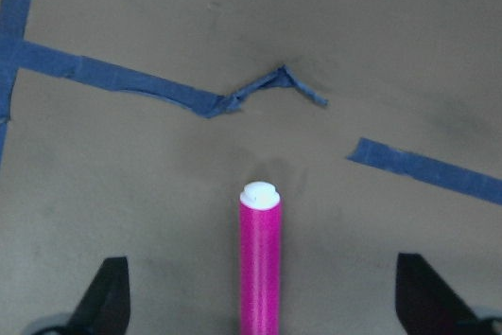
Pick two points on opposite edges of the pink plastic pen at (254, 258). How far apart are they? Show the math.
Actual span ~ 1.5 cm
Edges: (240, 258), (279, 258)
Span in pixels = 279 - 240 = 39 px
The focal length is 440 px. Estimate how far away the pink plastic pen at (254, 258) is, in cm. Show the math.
Depth = focal length * actual span / span in pixels = 440 * 1.5 / 39 = 16.9 cm
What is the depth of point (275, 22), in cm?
15.9
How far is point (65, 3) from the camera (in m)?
0.156
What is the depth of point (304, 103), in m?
0.166
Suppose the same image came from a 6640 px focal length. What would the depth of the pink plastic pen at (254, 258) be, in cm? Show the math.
Depth = focal length * actual span / span in pixels = 6640 * 1.5 / 39 = 255.4 cm
